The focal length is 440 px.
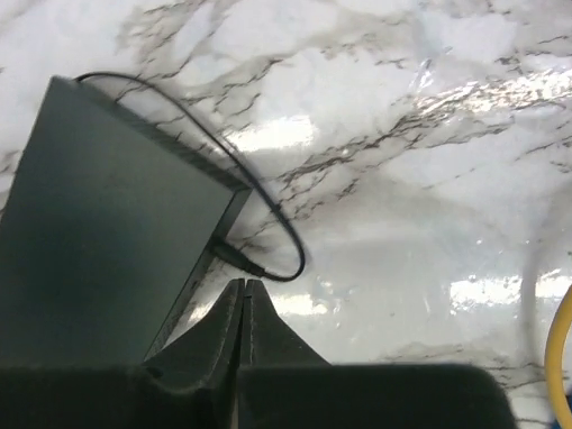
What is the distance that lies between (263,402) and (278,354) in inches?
2.11

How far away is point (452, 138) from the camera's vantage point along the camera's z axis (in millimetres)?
183

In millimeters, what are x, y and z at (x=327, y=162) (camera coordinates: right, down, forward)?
(18, -23, 195)

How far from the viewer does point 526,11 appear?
171mm

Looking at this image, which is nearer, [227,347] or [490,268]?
[227,347]

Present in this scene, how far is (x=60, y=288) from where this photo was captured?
8.12 inches

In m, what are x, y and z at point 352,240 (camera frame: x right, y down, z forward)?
(0.029, 0.012, 0.198)

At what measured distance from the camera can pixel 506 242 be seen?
0.184m

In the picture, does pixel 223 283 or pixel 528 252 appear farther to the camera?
pixel 223 283

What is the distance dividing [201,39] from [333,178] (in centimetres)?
8.6

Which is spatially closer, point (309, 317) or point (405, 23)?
point (405, 23)

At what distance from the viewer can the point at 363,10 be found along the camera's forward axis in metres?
0.183

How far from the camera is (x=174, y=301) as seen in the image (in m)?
0.195

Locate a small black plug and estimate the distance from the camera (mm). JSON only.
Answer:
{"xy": [235, 257], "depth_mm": 205}

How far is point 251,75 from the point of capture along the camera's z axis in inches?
7.76

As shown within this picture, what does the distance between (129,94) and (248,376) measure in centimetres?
20.5

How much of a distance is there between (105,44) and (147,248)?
10.2 cm

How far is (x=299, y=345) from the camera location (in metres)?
0.089
